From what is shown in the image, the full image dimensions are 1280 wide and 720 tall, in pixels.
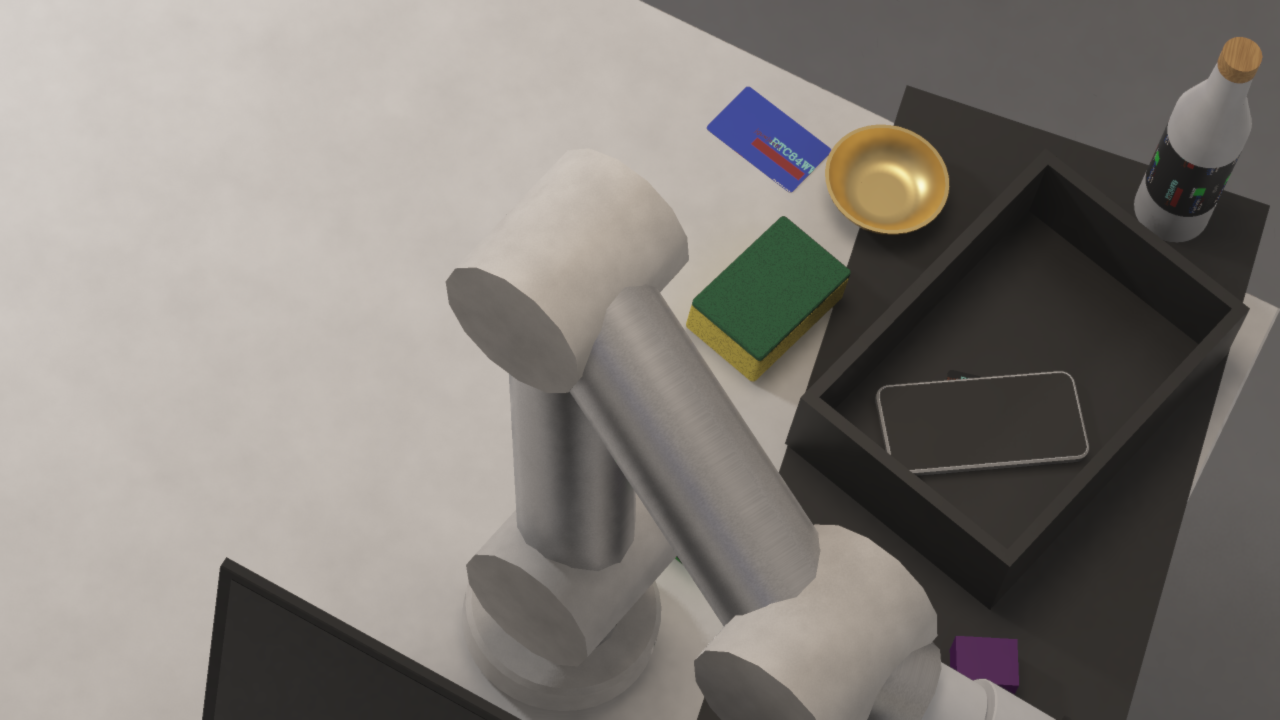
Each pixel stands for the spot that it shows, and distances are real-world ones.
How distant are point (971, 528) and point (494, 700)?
37.1cm

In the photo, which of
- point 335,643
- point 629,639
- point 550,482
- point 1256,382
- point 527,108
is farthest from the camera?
point 1256,382

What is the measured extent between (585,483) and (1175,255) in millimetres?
609

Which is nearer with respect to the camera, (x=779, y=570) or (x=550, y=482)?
(x=779, y=570)

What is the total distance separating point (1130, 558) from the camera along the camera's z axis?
3544 millimetres

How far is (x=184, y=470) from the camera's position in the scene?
3.478 metres

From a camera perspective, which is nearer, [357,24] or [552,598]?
[552,598]

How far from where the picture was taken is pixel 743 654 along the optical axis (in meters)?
2.977

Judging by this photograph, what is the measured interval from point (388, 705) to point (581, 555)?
296 millimetres

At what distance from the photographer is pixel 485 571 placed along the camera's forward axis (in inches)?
130.97

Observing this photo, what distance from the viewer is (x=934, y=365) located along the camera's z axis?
3.597 m

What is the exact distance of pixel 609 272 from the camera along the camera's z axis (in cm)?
301.9

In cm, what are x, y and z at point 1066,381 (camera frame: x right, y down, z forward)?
(32.5, 1.6, 359.5)

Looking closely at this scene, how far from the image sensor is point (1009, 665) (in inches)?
136.30

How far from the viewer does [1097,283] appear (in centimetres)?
365.0

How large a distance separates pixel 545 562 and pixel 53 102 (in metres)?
0.604

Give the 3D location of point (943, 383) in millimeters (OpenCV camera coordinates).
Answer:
(230, 18, 3581)
